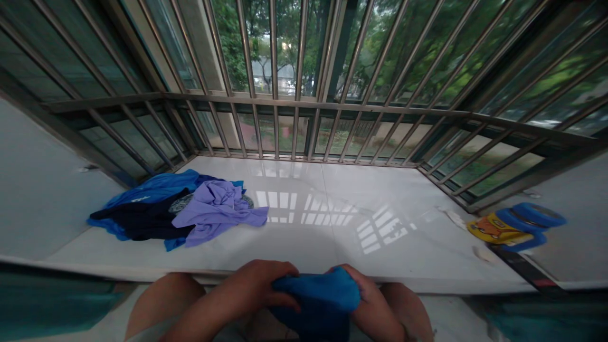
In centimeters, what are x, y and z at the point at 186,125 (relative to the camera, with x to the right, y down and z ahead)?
(-62.4, -30.1, 81.5)

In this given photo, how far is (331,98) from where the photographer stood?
0.69m

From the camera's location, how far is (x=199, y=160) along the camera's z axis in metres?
0.90

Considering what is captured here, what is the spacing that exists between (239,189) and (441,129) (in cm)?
110.7

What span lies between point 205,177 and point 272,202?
822mm

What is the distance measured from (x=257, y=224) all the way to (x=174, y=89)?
867 mm

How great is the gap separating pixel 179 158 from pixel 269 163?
529 millimetres

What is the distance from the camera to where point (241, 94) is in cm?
67.8

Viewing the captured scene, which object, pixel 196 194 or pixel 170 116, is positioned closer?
pixel 196 194

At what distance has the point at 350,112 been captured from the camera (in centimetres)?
71.6

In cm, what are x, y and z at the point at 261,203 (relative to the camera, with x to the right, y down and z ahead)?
(-36.5, 46.2, 139.7)

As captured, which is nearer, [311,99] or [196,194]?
[196,194]

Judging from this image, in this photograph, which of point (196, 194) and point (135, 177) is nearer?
point (196, 194)

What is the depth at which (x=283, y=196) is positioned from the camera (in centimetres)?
133.8

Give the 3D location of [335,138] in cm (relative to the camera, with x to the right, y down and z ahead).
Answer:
(116.6, -117.8, 476.7)

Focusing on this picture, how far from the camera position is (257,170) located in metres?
1.02

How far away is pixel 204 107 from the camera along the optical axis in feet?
2.44

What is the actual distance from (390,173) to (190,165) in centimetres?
126.9

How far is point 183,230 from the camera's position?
0.46m

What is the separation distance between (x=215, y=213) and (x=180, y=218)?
0.309 feet

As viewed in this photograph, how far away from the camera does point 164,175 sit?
0.65 metres
